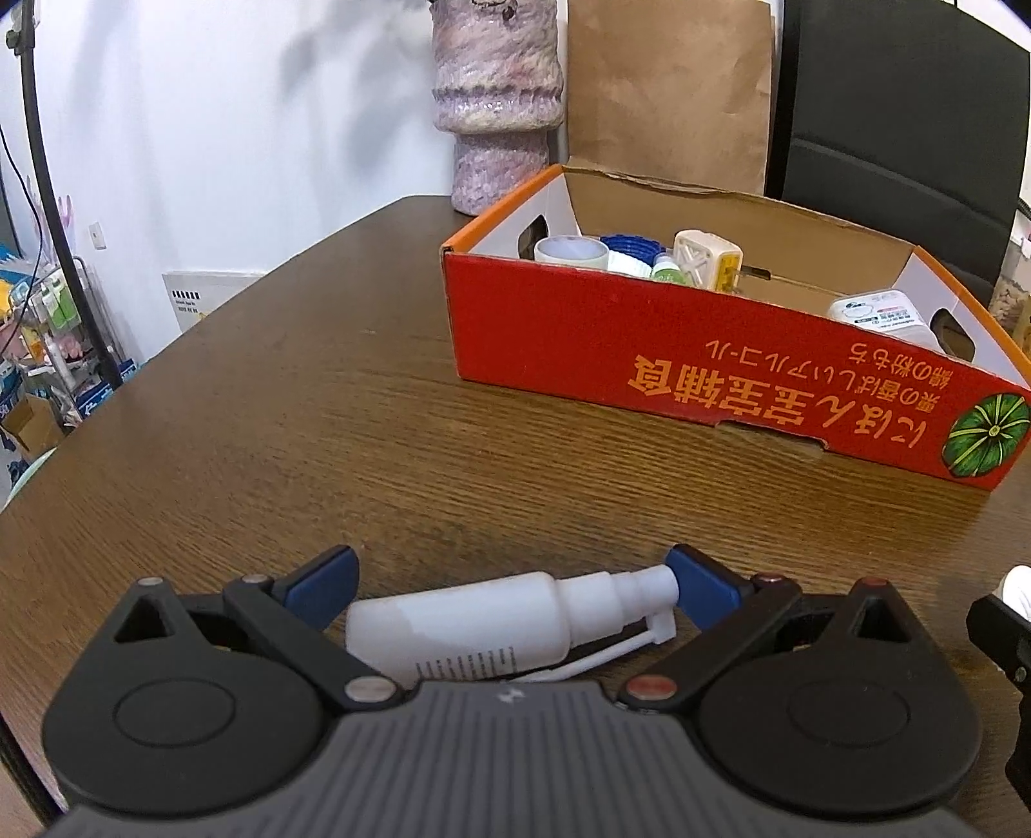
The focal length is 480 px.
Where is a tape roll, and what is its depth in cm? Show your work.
Location: (571, 252)
Endpoints: (534, 246), (608, 255)
Size in the image = √((608 − 534)² + (255 − 246)²) = 75 px
Actual size ≈ 4.5 cm
Distance = focal length × actual size / size in the image = 480 × 4.5 / 75 = 28.8 cm
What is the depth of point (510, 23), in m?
0.319
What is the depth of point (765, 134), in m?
0.343
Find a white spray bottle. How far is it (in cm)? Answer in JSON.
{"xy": [464, 619], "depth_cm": 12.2}
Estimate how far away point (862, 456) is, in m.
0.196
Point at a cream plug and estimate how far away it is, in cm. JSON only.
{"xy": [706, 258], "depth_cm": 29.9}
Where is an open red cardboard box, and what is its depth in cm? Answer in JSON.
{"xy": [709, 368], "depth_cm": 19.5}
